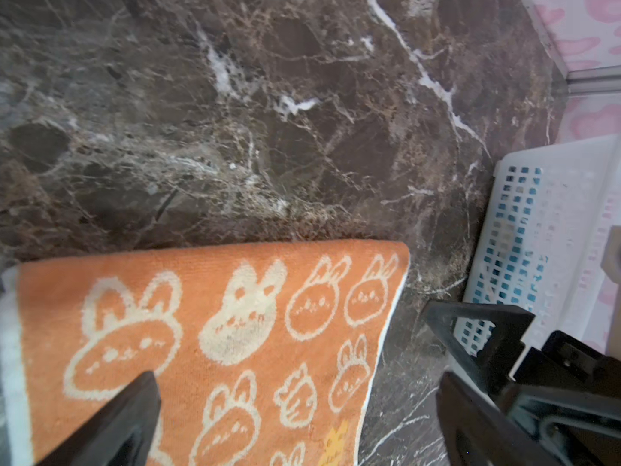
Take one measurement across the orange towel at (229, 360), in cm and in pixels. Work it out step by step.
Real size ~ 25.8 cm
Edge pixels: (0, 360), (376, 360)
Apparent size = 376 - 0 = 376 px
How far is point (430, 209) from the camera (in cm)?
29.0
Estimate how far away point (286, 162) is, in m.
0.175
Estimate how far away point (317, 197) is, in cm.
19.6
